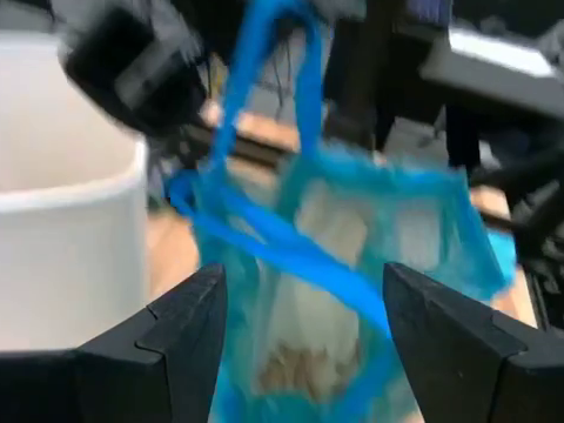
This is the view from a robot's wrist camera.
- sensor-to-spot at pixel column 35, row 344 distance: 31.3 cm
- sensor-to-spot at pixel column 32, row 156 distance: 39.5 cm
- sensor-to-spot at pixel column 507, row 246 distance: 66.6 cm
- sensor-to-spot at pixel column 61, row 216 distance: 21.5 cm
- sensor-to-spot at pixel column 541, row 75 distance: 99.7 cm
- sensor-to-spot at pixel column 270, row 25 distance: 11.6 cm
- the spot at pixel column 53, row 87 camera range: 36.1 cm
